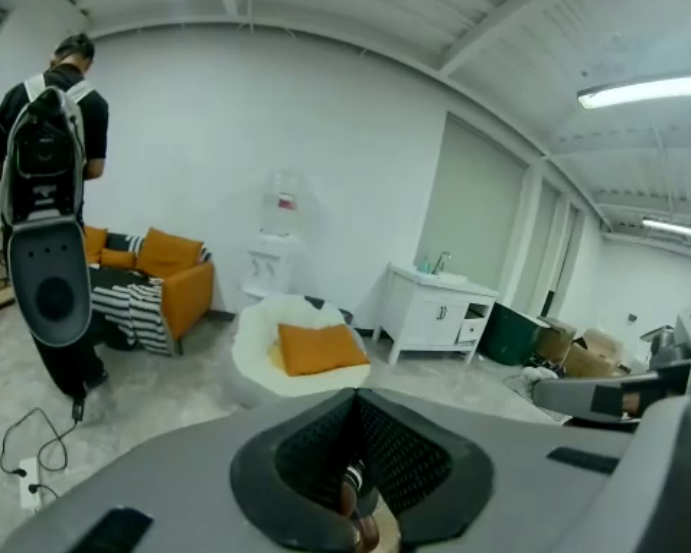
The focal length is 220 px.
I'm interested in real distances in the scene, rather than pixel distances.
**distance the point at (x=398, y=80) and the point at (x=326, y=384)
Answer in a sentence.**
Taking depth into account, the point at (x=398, y=80) and the point at (x=326, y=384) are 2.56 metres apart.

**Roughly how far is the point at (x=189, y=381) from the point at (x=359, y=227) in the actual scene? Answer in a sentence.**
The real-world distance between the point at (x=189, y=381) and the point at (x=359, y=227) is approximately 1.69 metres.

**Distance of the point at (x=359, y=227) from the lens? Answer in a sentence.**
The estimated depth of the point at (x=359, y=227) from the camera is 1.88 metres.

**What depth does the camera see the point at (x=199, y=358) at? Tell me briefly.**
The point at (x=199, y=358) is at a depth of 1.25 metres.

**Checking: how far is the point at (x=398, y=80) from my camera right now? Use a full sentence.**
The camera's distance to the point at (x=398, y=80) comes out to 1.62 metres.

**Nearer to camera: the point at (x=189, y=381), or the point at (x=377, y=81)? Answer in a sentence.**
In the comparison between the point at (x=189, y=381) and the point at (x=377, y=81), the closer to the camera is the point at (x=189, y=381).

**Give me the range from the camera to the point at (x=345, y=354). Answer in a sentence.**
The point at (x=345, y=354) has a depth from the camera of 1.32 metres.

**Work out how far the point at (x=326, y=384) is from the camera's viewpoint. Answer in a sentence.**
In this image, the depth of the point at (x=326, y=384) is roughly 1.07 metres.

